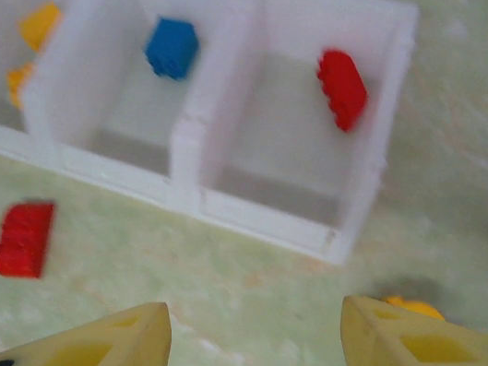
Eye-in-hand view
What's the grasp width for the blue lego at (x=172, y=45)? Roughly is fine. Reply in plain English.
It's about 41 mm across.

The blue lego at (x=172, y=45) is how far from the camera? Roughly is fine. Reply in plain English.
Maybe 307 mm.

